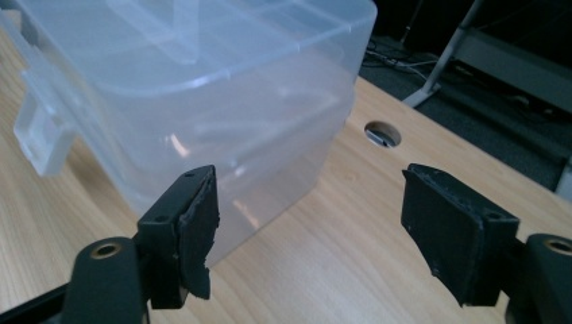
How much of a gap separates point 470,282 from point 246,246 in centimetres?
21.1

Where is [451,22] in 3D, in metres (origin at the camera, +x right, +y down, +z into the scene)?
(0.991, -0.835, 1.739)

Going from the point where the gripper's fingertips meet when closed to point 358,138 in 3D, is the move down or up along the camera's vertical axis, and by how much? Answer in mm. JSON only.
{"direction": "up", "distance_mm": 36}

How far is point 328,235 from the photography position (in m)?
0.279

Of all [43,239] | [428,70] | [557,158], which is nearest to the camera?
[43,239]

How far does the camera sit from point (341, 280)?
0.252 meters

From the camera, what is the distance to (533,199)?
0.345 m

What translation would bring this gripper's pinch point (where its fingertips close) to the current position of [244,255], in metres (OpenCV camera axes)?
(-0.044, 0.075, 0.142)

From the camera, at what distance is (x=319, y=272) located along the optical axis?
25.4 centimetres

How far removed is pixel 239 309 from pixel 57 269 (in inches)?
5.75

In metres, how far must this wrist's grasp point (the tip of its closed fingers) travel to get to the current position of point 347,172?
0.230

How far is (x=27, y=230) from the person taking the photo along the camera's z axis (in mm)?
244

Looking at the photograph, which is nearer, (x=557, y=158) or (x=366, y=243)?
(x=366, y=243)

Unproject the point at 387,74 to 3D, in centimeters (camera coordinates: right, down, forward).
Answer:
(60.9, -51.8, 173.9)

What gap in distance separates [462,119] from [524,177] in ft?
4.448

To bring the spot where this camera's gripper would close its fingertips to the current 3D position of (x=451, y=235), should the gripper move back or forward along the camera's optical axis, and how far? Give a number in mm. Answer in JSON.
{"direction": "back", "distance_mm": 37}

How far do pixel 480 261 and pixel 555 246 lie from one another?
1.4 cm

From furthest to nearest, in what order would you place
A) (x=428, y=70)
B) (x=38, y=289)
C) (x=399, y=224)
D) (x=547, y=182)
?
1. (x=428, y=70)
2. (x=547, y=182)
3. (x=399, y=224)
4. (x=38, y=289)

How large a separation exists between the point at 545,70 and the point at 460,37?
0.370 meters

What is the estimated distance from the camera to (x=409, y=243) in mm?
284

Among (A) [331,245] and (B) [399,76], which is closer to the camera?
(A) [331,245]

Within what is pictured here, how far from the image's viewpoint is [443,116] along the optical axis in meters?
1.539

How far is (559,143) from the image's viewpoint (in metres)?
1.493

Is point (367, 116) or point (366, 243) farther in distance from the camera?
point (367, 116)

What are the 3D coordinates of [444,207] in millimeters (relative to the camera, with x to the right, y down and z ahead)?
(42, 12, 78)

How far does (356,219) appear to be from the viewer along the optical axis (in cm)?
29.5

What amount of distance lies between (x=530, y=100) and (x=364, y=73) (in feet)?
3.097
